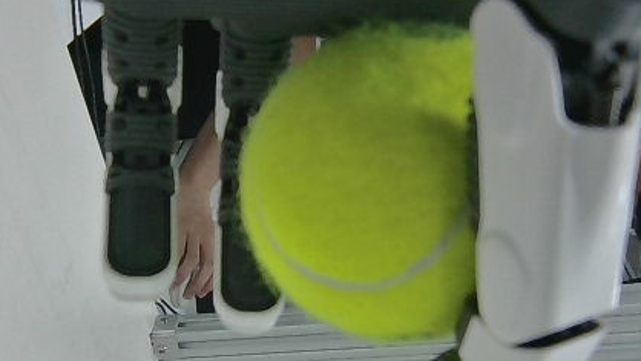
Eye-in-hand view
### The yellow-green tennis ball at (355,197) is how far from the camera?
approx. 10.9 centimetres

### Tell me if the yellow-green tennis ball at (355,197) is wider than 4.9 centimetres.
no

